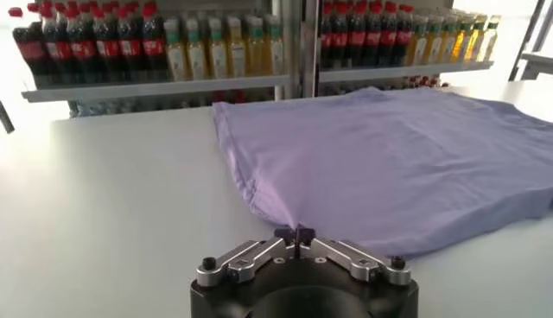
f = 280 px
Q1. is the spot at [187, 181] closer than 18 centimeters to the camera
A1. no

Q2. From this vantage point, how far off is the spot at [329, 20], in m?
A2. approx. 1.036 meters

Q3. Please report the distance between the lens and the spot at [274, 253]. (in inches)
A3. approx. 7.3 inches

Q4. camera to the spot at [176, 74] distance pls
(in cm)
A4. approx. 98.0 centimeters

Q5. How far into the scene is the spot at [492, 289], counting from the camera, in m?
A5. approx. 0.219 meters

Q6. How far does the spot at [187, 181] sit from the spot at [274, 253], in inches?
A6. approx. 7.4 inches

